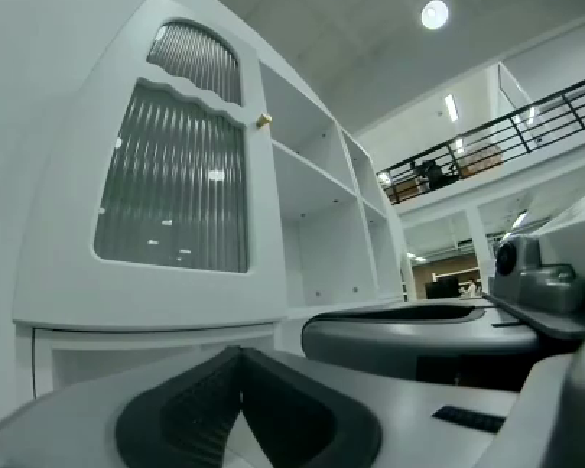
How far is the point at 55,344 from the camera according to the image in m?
0.099

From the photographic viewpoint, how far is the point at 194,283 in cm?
20.2

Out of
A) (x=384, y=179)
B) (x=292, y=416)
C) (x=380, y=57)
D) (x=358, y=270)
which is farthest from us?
(x=384, y=179)

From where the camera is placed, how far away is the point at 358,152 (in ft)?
3.153

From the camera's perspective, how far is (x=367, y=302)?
0.602 meters

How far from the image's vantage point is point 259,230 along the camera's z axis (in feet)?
0.957

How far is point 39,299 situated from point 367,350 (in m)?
0.217

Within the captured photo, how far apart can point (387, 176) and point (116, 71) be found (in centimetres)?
553.8

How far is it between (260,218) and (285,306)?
4.96 inches

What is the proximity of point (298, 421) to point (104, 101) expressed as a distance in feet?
1.051

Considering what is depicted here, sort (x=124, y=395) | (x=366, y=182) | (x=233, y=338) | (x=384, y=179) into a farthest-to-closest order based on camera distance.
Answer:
1. (x=384, y=179)
2. (x=366, y=182)
3. (x=233, y=338)
4. (x=124, y=395)

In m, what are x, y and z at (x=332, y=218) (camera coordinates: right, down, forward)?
(0.132, -0.049, 0.725)

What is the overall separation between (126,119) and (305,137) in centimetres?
74.2

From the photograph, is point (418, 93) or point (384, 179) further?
point (384, 179)

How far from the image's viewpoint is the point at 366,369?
80 millimetres

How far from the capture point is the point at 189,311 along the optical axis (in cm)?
19.1

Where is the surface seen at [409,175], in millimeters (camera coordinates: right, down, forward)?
(2629, -1281, 4736)

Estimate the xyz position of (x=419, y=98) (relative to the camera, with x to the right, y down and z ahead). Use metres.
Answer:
(2.701, -2.699, 3.969)

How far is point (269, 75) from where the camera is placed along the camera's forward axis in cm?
56.7

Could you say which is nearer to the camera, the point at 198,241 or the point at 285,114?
the point at 198,241

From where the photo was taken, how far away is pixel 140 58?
0.213 meters

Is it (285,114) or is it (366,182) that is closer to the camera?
(285,114)

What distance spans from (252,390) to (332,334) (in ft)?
0.152
